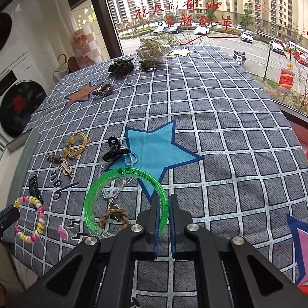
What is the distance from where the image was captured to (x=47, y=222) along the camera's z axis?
174mm

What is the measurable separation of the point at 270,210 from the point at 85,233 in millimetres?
235

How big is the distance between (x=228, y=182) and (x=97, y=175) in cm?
18.0

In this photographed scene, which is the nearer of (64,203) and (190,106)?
(64,203)

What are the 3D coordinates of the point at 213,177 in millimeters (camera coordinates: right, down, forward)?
(73, 29, 171)

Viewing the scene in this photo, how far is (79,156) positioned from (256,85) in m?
0.415

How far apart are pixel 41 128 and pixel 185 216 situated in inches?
18.08

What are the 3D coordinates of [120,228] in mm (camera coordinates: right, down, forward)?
(-41, 87, 156)

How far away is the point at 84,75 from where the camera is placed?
20.14 inches

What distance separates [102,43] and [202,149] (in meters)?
1.242

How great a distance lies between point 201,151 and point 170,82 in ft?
0.672

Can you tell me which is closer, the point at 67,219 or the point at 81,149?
the point at 67,219

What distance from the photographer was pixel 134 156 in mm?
211

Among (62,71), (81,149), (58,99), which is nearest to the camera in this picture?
(81,149)

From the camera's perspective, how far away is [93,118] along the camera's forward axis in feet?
0.958

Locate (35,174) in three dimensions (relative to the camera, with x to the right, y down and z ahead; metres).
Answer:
(-0.258, 0.038, 0.242)

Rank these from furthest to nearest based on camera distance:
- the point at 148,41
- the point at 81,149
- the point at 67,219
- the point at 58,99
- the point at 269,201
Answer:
the point at 58,99 → the point at 148,41 → the point at 81,149 → the point at 67,219 → the point at 269,201

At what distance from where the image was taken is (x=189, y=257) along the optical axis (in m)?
0.058

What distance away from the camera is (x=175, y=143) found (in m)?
0.212

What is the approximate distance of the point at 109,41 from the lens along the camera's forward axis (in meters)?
0.902

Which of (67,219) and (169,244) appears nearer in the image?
(169,244)

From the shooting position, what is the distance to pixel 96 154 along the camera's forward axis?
0.231 m

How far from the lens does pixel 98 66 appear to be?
546 millimetres
